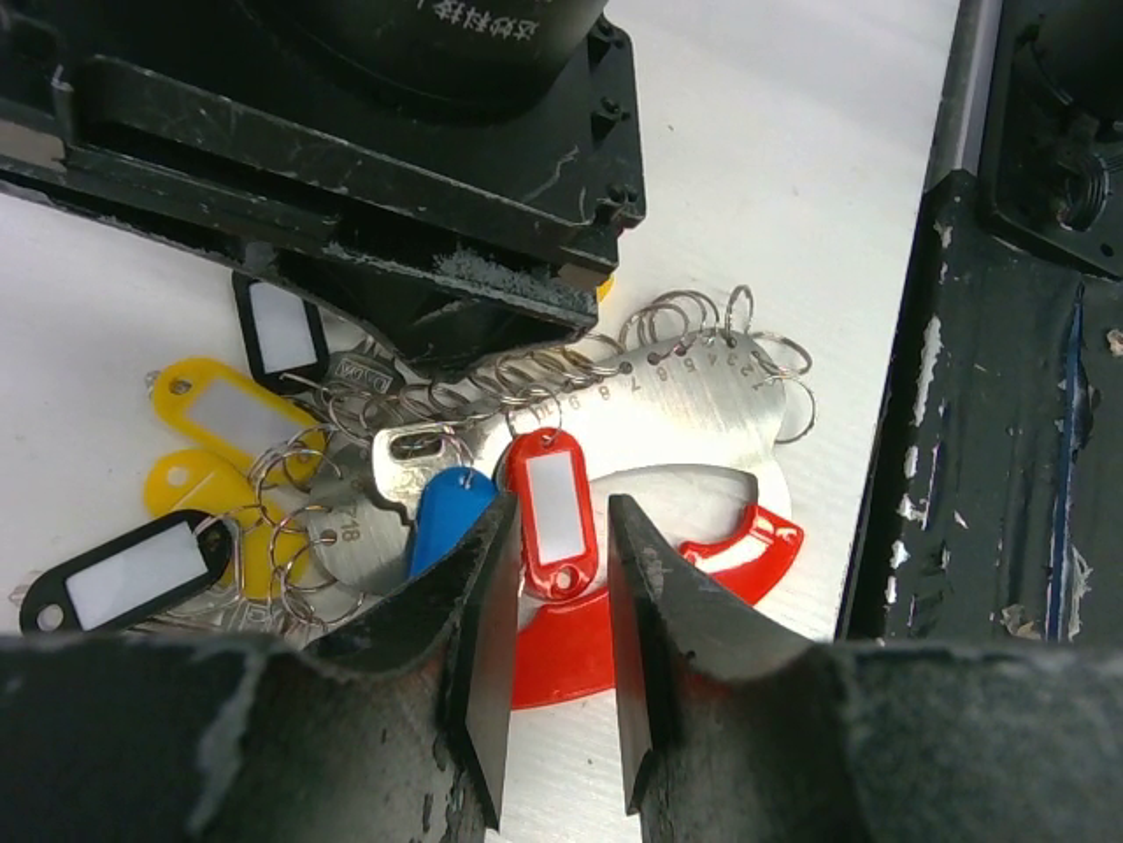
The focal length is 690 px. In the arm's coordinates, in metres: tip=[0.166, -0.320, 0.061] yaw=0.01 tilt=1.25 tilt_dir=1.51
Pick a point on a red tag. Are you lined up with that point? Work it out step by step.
Red tag: at (548, 475)
Going straight down, the gripper lands at: (531, 544)
Offset right in the image ~ 0.004 m
Offset up in the image ~ 0.019 m
Image right, in the arm's axes = (cos(yaw), sin(yaw)) = (cos(0.01), sin(0.01)) = (1.000, 0.010)
Image up, in the arm's axes = (-sin(yaw), cos(yaw)) = (-0.010, 1.000)
Move = offset right * image right + offset up * image up = 0.004 * (1.000, 0.010) + 0.019 * (-0.010, 1.000) = (0.004, 0.019) m
Target = tip + move = (0.166, -0.320) + (0.004, 0.019) = (0.170, -0.301) m
Length of the move = sqrt(0.004**2 + 0.019**2) = 0.019 m
Lined up (within 0.02 m)? 0.019 < 0.02, so yes
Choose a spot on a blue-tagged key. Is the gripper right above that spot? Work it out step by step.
Blue-tagged key: at (458, 496)
Going straight down, the gripper lands at: (531, 544)
Offset right in the image ~ -0.020 m
Offset up in the image ~ 0.011 m
Image right, in the arm's axes = (cos(yaw), sin(yaw)) = (cos(0.01), sin(0.01)) = (1.000, 0.010)
Image up, in the arm's axes = (-sin(yaw), cos(yaw)) = (-0.010, 1.000)
Move = offset right * image right + offset up * image up = -0.020 * (1.000, 0.010) + 0.011 * (-0.010, 1.000) = (-0.020, 0.011) m
Target = tip + move = (0.166, -0.320) + (-0.020, 0.011) = (0.146, -0.309) m
Length of the move = sqrt((-0.020)**2 + 0.011**2) = 0.023 m
Lined up (within 0.02 m)? 0.023 >= 0.02, so no
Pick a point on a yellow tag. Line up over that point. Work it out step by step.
Yellow tag: at (188, 478)
Going straight down, the gripper lands at: (531, 544)
Offset right in the image ~ -0.090 m
Offset up in the image ~ 0.015 m
Image right, in the arm's axes = (cos(yaw), sin(yaw)) = (cos(0.01), sin(0.01)) = (1.000, 0.010)
Image up, in the arm's axes = (-sin(yaw), cos(yaw)) = (-0.010, 1.000)
Move = offset right * image right + offset up * image up = -0.090 * (1.000, 0.010) + 0.015 * (-0.010, 1.000) = (-0.090, 0.014) m
Target = tip + move = (0.166, -0.320) + (-0.090, 0.014) = (0.076, -0.306) m
Length of the move = sqrt((-0.090)**2 + 0.014**2) = 0.091 m
Lined up before moving (within 0.02 m)? 0.091 >= 0.02, so no
